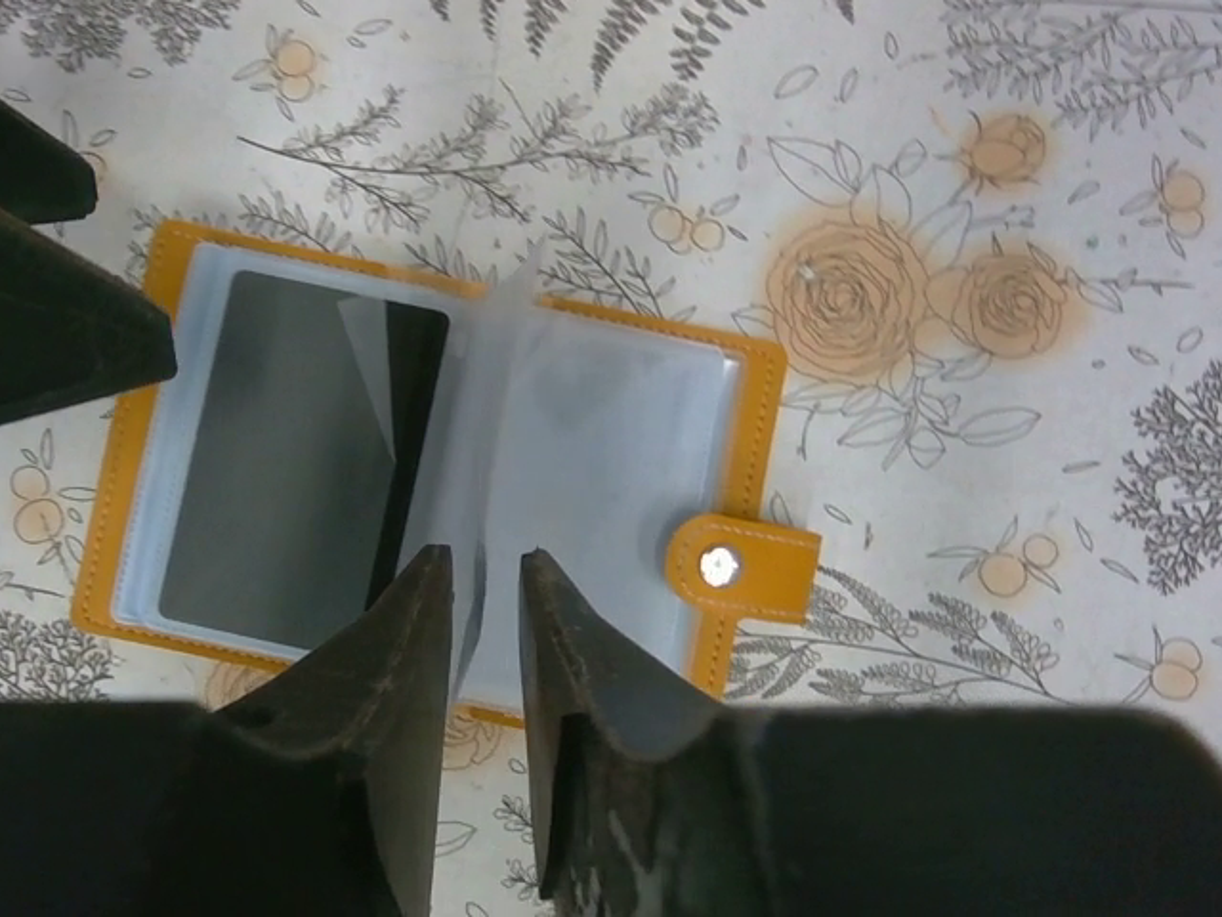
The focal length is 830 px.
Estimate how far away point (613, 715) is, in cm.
7.5
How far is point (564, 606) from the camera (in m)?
0.11
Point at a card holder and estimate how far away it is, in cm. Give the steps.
Pixel: (400, 411)
Opposite edges: (118, 403), (816, 554)
Size in pixels = √((816 − 118)² + (554 − 403)²) = 714 px
Actual size ≈ 16.9 cm
Distance = focal length × actual size ÷ size in pixels = 830 × 16.9 ÷ 714 = 19.6 cm
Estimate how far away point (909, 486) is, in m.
0.20
